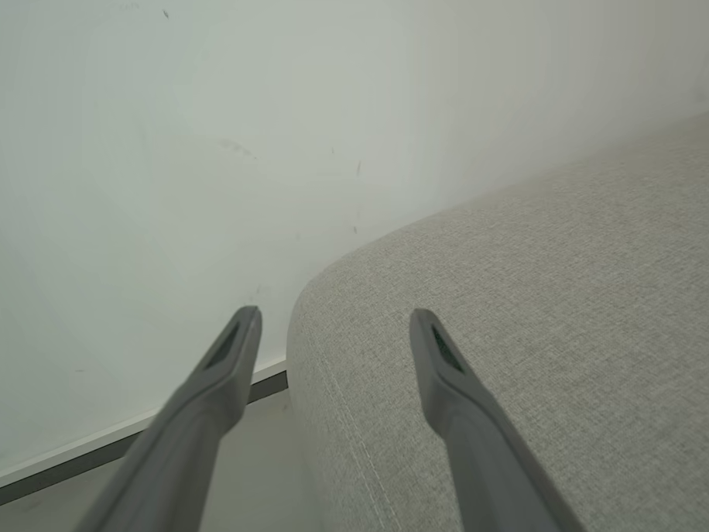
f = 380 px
Tell me the distance from the viewpoint to the white wall at (77, 140).
17.8 inches.

The spot at pixel (267, 92): more than 26 inches from the lens or not? Return a boolean.
False

distance camera the seat at (619, 296)
8.1 inches.

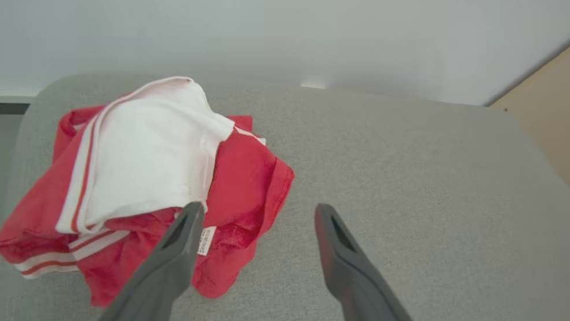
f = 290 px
Tell me the distance from the viewpoint to the spot at pixel (33, 91).
22.4 inches.

The spot at pixel (392, 188): more than 30 inches from the lens or not? Return a boolean.
False

distance camera the spot at pixel (545, 276)
15.1 inches.

